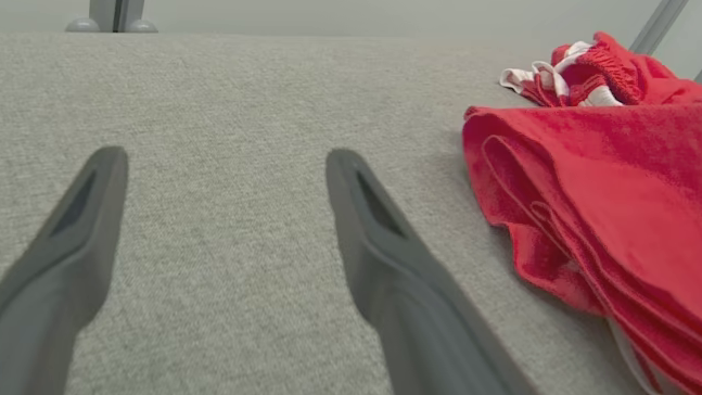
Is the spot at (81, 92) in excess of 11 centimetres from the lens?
yes
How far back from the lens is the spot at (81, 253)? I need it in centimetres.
Estimated at 7.4 centimetres.
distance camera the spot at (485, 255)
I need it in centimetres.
22.7 centimetres from the camera.
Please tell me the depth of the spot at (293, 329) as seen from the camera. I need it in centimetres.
About 16.5 centimetres.
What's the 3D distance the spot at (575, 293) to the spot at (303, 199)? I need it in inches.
Roughly 4.2 inches.
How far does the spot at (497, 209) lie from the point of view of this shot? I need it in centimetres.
Close to 24.7 centimetres.
